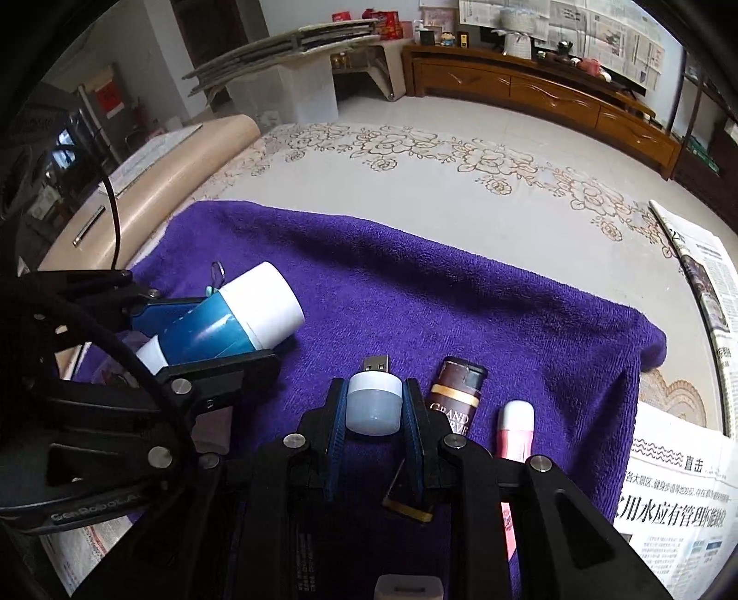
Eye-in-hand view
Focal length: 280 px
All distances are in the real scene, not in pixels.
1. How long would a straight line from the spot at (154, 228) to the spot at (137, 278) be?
15.2 cm
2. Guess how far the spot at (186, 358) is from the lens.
9.3 cm
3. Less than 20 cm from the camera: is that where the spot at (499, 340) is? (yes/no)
yes
